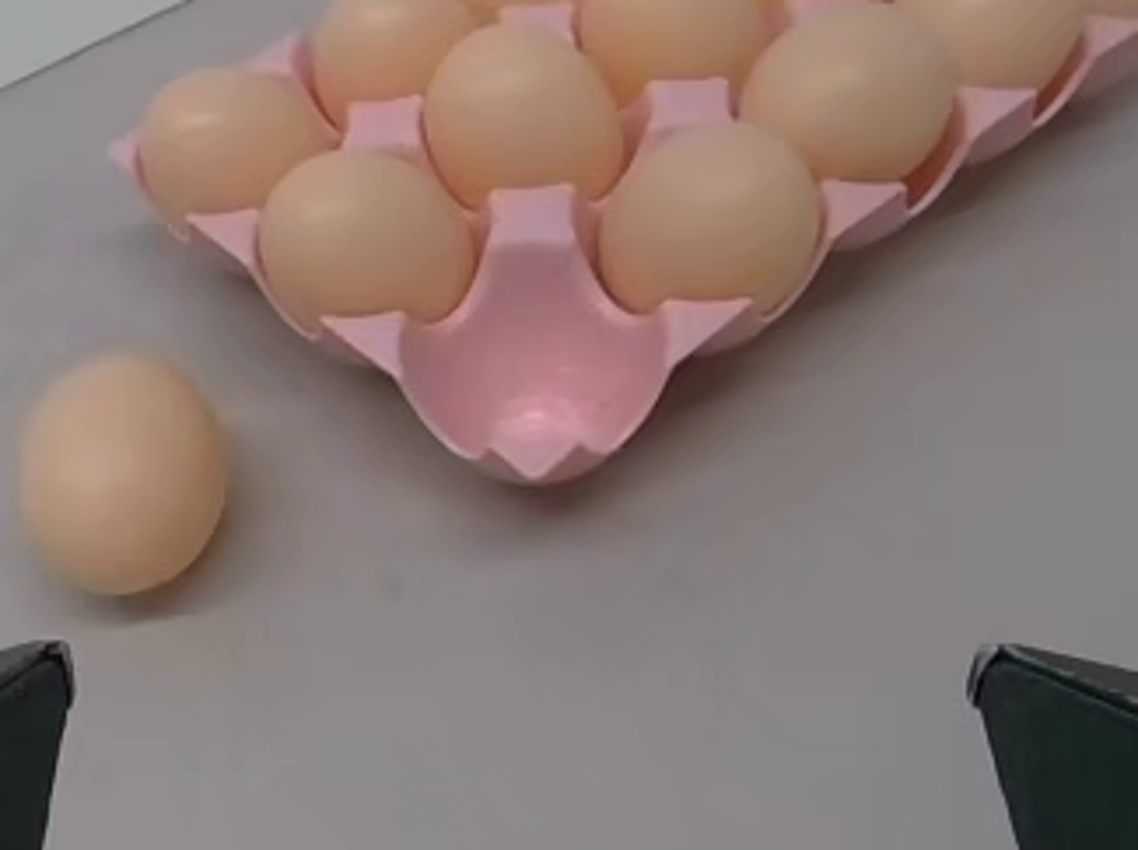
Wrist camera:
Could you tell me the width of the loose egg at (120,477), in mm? 37mm
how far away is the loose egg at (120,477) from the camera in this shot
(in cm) 23.4cm
